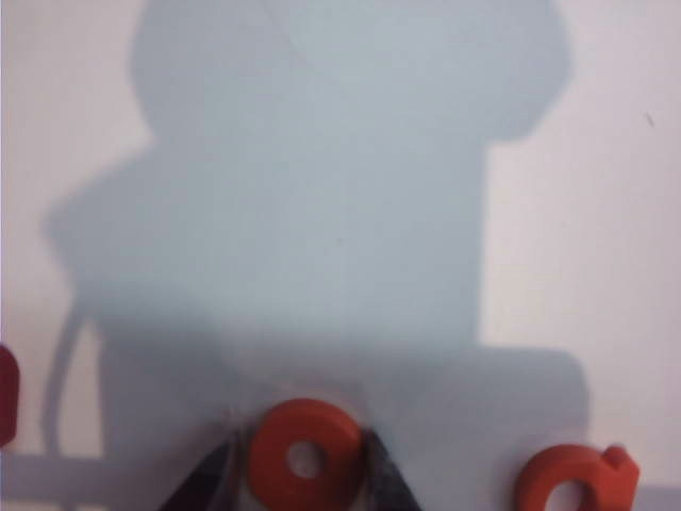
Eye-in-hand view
Question: I'd like to know the distance between the point at 310,278 and the point at 210,373. Use mm. Digits only.
Answer: 29

Question: If you stretched a string from the point at 464,430 straight to the point at 122,84, how long would it be in mm? Digits only.
Answer: 95

Question: Depth reading at the point at 176,286 in mm? Digits only.
Answer: 98

Question: Could you estimate how far the point at 310,278 is from the camera in mm? Digits only.
Answer: 96

Question: How far off is the point at 210,373 from whoever took this picture in mm? Digits only.
Answer: 100

Question: From the viewpoint of this shot, is the point at 162,488 under 200 millimetres away? Yes or no?
Answer: Yes.

